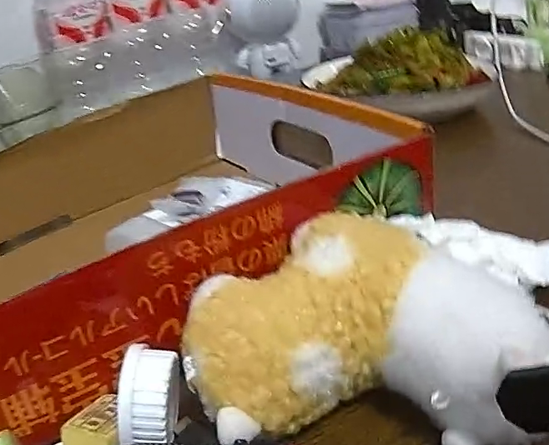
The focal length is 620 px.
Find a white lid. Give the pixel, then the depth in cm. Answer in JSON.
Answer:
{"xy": [150, 392], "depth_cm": 20.6}

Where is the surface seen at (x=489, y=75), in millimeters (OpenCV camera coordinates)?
(192, -138, 530)

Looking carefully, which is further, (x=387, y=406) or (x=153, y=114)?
(x=153, y=114)

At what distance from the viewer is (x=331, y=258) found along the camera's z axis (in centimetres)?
22.4

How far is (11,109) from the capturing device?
58.3 cm

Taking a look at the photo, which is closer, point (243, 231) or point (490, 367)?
point (490, 367)

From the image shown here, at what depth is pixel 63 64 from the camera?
0.588 m

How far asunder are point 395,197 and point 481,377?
0.384 feet

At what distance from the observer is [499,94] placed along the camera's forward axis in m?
0.588

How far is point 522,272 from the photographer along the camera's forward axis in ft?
0.882

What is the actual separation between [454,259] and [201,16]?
1.634 feet

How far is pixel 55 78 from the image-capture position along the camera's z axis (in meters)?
0.598

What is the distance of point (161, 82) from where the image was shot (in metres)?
0.657

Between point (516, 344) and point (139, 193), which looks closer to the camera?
point (516, 344)

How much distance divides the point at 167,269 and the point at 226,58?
509mm

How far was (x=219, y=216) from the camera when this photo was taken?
238 millimetres

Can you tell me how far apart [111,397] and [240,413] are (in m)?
0.066

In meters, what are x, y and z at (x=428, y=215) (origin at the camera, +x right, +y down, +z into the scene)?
(0.072, -0.005, 0.288)
